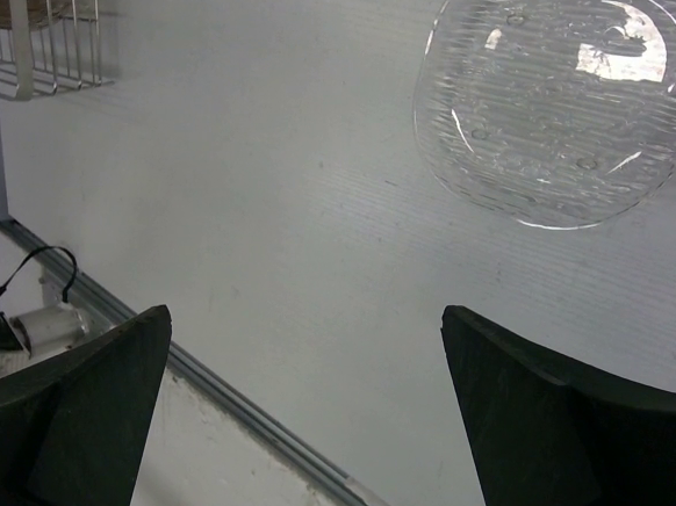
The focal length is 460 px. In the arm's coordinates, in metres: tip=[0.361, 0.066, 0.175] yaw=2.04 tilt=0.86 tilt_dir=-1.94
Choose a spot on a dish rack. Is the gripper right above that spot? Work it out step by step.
Dish rack: pixel (29, 63)
Spot straight below the gripper: (485, 225)
Offset right in the picture ~ -0.384 m
Offset up in the picture ~ 0.124 m
Picture right, in the arm's axes = (cos(yaw), sin(yaw)) = (cos(2.04), sin(2.04)) = (-0.452, 0.892)
Picture up, in the arm's axes = (-sin(yaw), cos(yaw)) = (-0.892, -0.452)
Move = offset right * picture right + offset up * picture up = -0.384 * (-0.452, 0.892) + 0.124 * (-0.892, -0.452) = (0.063, -0.399) m
Target = tip + move = (0.361, 0.066) + (0.063, -0.399) = (0.424, -0.333) m
Length of the move = sqrt(0.063**2 + (-0.399)**2) = 0.404 m
Lined up (within 0.02 m)? 0.404 >= 0.02, so no
